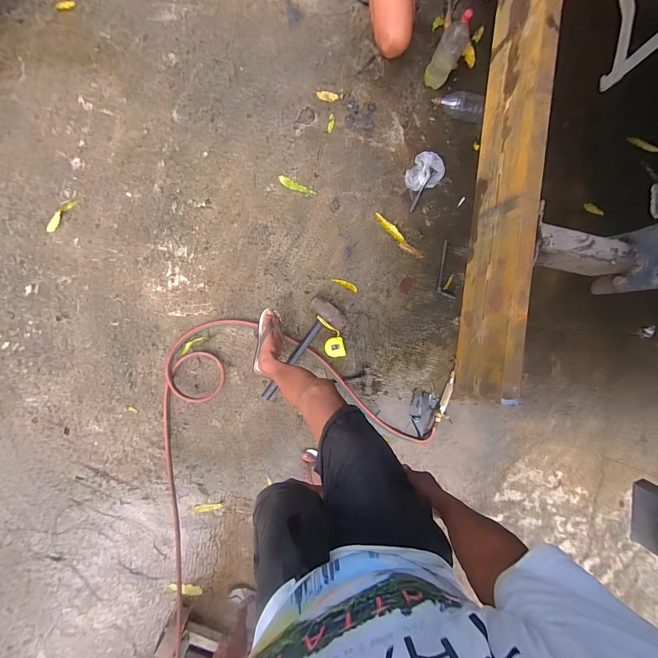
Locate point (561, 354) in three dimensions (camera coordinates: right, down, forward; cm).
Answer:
(101.6, 11.0, 135.0)

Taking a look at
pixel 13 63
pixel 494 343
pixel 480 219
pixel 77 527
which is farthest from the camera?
pixel 13 63

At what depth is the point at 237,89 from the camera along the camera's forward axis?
4.021 ft

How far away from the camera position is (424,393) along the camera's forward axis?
4.214 feet

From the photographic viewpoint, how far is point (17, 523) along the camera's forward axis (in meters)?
1.092

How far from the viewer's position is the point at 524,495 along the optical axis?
4.285 ft

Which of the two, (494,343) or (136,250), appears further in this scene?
(136,250)

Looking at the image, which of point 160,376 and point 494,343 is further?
point 160,376

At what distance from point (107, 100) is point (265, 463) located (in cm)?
155.5

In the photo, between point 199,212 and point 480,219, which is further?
point 199,212

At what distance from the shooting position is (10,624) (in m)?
1.038

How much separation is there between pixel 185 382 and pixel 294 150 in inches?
39.13

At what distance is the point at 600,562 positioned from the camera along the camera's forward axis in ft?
4.319

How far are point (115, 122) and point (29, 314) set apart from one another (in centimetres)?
82.0

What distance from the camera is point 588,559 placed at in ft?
4.309

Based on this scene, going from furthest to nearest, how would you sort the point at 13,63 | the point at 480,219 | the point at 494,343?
the point at 13,63 > the point at 480,219 > the point at 494,343

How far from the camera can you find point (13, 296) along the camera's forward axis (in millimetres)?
1191

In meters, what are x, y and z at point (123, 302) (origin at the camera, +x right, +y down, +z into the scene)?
(-0.789, -0.104, 1.190)

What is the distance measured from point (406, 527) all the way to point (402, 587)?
0.288 m

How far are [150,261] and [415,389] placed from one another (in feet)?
3.848

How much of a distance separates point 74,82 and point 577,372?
7.857ft

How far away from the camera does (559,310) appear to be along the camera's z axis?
4.354ft

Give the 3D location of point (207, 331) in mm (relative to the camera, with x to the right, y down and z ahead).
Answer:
(-469, 12, 1193)
